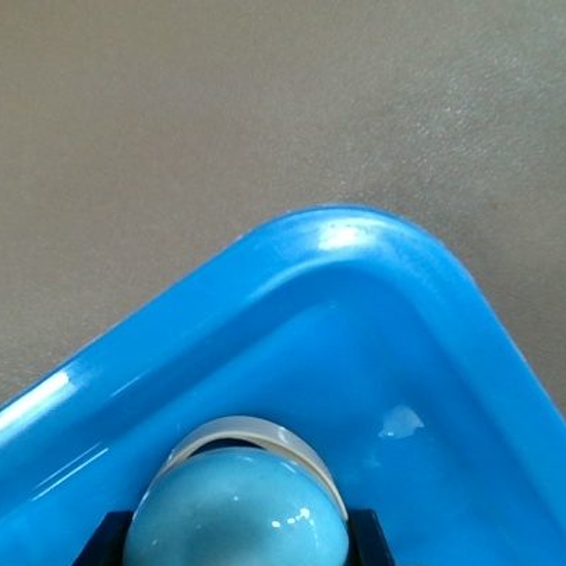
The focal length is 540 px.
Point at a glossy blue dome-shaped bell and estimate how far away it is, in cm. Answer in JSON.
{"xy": [236, 554], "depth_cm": 12.0}
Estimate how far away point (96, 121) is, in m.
0.155
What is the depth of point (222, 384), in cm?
15.8
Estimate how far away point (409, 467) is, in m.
0.160
